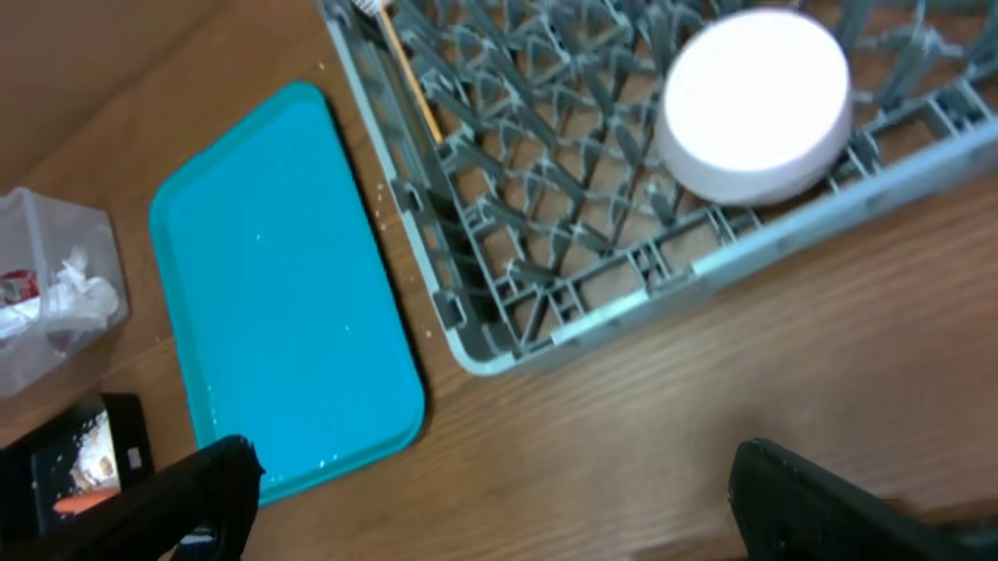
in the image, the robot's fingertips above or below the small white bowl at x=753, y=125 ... below
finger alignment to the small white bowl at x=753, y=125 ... right: 6in, up: 1in
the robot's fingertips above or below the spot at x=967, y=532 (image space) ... above
